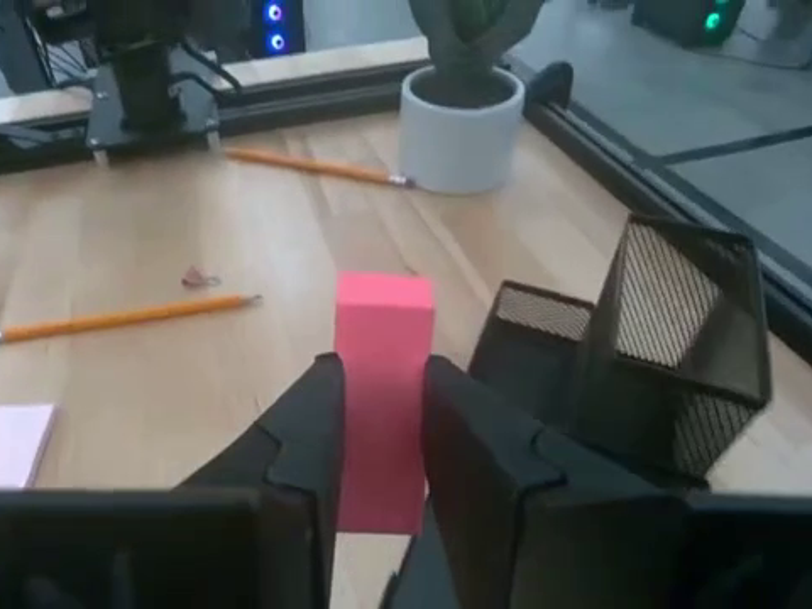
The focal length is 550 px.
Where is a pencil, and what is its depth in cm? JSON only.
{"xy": [22, 332], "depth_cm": 36.1}
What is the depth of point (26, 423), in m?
0.306
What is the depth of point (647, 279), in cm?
24.1
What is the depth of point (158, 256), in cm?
41.9
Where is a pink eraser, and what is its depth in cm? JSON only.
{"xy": [384, 301], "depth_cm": 10.1}
